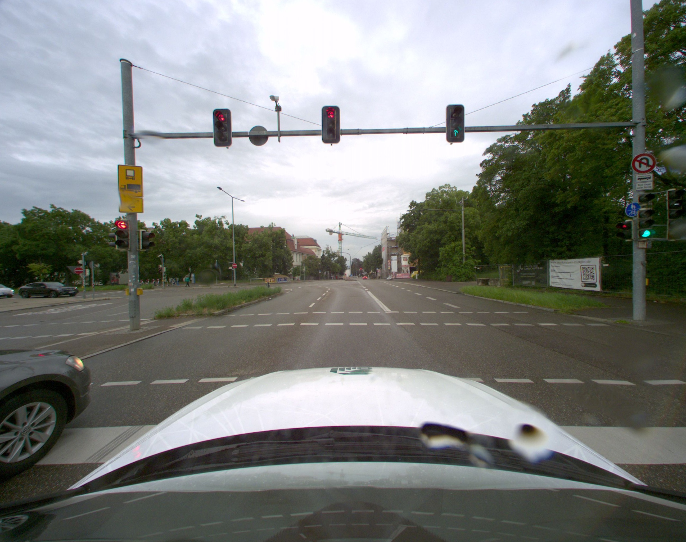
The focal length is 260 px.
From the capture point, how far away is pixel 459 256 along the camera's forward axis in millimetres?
33929

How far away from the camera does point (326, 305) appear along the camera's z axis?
1198 centimetres

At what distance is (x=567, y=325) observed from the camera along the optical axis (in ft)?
23.5

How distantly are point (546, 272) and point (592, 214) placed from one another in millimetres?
4226

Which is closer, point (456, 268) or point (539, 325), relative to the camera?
point (539, 325)

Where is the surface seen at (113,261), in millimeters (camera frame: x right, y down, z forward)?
(-40895, -1440, 44838)

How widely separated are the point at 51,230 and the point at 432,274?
59761mm

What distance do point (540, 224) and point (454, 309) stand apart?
11052 mm

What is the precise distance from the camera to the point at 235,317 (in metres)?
9.13

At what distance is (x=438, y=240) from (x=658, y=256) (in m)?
28.5

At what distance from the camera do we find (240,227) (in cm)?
5809

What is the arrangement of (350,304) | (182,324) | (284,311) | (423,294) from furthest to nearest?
(423,294)
(350,304)
(284,311)
(182,324)

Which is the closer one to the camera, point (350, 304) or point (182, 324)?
point (182, 324)

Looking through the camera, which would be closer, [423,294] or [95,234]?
[423,294]

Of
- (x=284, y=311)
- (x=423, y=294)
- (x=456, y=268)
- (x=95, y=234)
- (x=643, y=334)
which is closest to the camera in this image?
(x=643, y=334)

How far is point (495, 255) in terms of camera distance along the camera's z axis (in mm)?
20026

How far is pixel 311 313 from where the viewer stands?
949 centimetres

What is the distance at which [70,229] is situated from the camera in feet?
135

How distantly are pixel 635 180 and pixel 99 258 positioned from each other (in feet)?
202

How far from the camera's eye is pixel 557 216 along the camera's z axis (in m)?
15.1

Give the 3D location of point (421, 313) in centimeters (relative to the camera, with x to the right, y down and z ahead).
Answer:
(271, 158, 944)

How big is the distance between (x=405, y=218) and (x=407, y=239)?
4.52 meters

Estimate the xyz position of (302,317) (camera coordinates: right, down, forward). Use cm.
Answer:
(-153, 160, 872)
